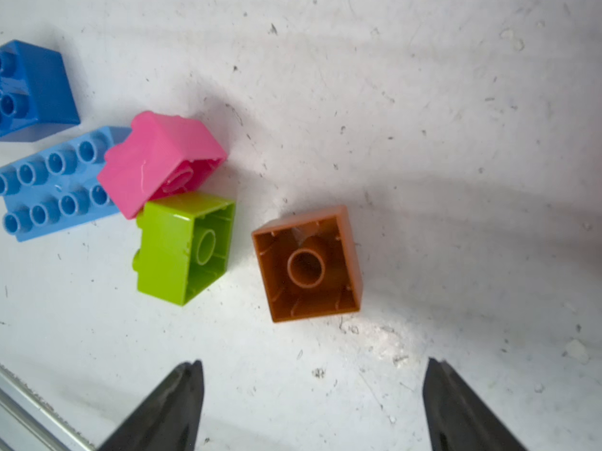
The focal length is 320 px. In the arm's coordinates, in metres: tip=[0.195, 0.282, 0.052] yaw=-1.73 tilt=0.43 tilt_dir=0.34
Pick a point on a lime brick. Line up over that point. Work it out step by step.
Lime brick: at (185, 248)
Where the gripper would land: (336, 319)
Offset right in the picture ≈ -0.047 m
Offset up in the picture ≈ 0.033 m
Picture right, in the arm's axes = (cos(yaw), sin(yaw)) = (cos(-1.73), sin(-1.73)) = (-0.159, -0.987)
Picture up, in the arm's axes = (-sin(yaw), cos(yaw)) = (0.987, -0.159)
Move = offset right × picture right + offset up × picture up = -0.047 × (-0.159, -0.987) + 0.033 × (0.987, -0.159) = (0.040, 0.041) m
Goal = tip + move = (0.195, 0.282) + (0.040, 0.041) = (0.235, 0.323) m
Distance to move = √(0.040² + 0.041²) = 0.057 m
Already lined up (within 0.02 m)? 0.057 ≥ 0.02, so no
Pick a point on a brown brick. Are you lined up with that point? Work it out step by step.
Brown brick: at (307, 263)
Where the gripper would land: (336, 319)
Offset right in the picture ≈ -0.008 m
Offset up in the picture ≈ 0.026 m
Picture right, in the arm's axes = (cos(yaw), sin(yaw)) = (cos(-1.73), sin(-1.73)) = (-0.159, -0.987)
Picture up, in the arm's axes = (-sin(yaw), cos(yaw)) = (0.987, -0.159)
Move = offset right × picture right + offset up × picture up = -0.008 × (-0.159, -0.987) + 0.026 × (0.987, -0.159) = (0.027, 0.004) m
Goal = tip + move = (0.195, 0.282) + (0.027, 0.004) = (0.222, 0.286) m
Distance to move = √(0.027² + 0.004²) = 0.027 m
Lined up (within 0.02 m)? 0.027 ≥ 0.02, so no
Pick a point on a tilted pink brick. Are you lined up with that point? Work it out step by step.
Tilted pink brick: at (160, 161)
Where the gripper would land: (336, 319)
Offset right in the picture ≈ -0.054 m
Offset up in the picture ≈ 0.060 m
Picture right, in the arm's axes = (cos(yaw), sin(yaw)) = (cos(-1.73), sin(-1.73)) = (-0.159, -0.987)
Picture up, in the arm's axes = (-sin(yaw), cos(yaw)) = (0.987, -0.159)
Move = offset right × picture right + offset up × picture up = -0.054 × (-0.159, -0.987) + 0.060 × (0.987, -0.159) = (0.068, 0.044) m
Goal = tip + move = (0.195, 0.282) + (0.068, 0.044) = (0.263, 0.326) m
Distance to move = √(0.068² + 0.044²) = 0.081 m
Lined up (within 0.02 m)? 0.081 ≥ 0.02, so no
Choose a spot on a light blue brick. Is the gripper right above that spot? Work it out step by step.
Light blue brick: at (52, 186)
Where the gripper would land: (336, 319)
Offset right in the picture ≈ -0.114 m
Offset up in the picture ≈ 0.050 m
Picture right, in the arm's axes = (cos(yaw), sin(yaw)) = (cos(-1.73), sin(-1.73)) = (-0.159, -0.987)
Picture up, in the arm's axes = (-sin(yaw), cos(yaw)) = (0.987, -0.159)
Move = offset right × picture right + offset up × picture up = -0.114 × (-0.159, -0.987) + 0.050 × (0.987, -0.159) = (0.067, 0.105) m
Goal = tip + move = (0.195, 0.282) + (0.067, 0.105) = (0.262, 0.387) m
Distance to move = √(0.067² + 0.105²) = 0.125 m
Lined up (within 0.02 m)? 0.125 ≥ 0.02, so no
